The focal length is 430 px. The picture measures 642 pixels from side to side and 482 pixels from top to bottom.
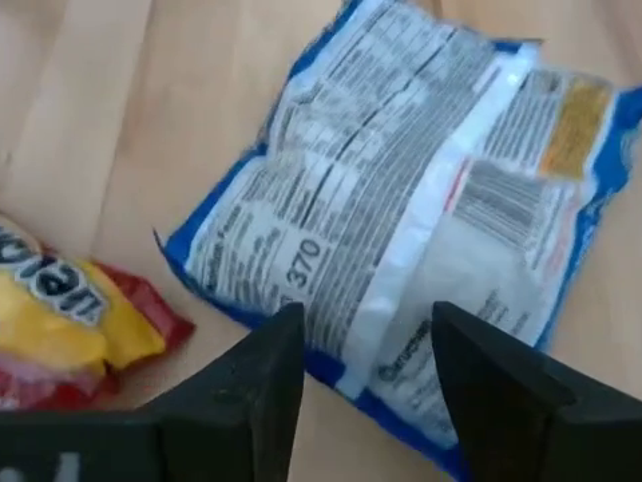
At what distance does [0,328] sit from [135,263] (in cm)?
5.3

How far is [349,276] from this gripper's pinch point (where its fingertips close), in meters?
0.01

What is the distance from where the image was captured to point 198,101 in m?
0.19

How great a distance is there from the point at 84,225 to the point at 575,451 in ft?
0.56

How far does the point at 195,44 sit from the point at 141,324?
134 mm

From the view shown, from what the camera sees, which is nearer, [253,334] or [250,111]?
[253,334]

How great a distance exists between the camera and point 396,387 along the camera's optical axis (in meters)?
0.11

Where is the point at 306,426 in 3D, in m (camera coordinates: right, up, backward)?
(-0.004, -0.056, -0.130)

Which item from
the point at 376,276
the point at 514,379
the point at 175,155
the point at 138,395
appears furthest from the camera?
the point at 175,155

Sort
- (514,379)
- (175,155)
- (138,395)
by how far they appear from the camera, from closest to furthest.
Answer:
1. (514,379)
2. (138,395)
3. (175,155)

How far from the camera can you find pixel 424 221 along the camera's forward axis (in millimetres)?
112

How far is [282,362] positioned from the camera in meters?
0.08

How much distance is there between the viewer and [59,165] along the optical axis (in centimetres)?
18.2

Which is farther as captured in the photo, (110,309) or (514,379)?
(110,309)

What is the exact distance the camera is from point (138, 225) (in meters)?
0.17

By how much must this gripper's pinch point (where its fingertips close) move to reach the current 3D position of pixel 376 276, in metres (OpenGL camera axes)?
(0.000, 0.010, -0.001)

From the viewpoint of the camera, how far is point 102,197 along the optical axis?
0.17 meters

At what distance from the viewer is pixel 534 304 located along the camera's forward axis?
0.358 feet

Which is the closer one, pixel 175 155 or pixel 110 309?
pixel 110 309

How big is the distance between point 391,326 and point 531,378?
4.5cm

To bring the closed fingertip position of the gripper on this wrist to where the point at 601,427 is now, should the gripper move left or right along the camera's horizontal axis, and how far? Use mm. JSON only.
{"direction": "right", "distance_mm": 20}

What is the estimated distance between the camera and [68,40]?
0.21 m

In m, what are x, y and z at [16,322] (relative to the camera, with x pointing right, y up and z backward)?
(-0.078, -0.021, -0.112)

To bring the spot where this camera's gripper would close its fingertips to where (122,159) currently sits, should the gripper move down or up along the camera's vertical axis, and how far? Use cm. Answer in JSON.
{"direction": "up", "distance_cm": 5.2}

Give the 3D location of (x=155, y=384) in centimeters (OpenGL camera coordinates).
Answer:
(-5.3, -4.6, -14.1)

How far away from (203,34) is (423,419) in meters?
0.19

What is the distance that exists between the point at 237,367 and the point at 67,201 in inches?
5.53
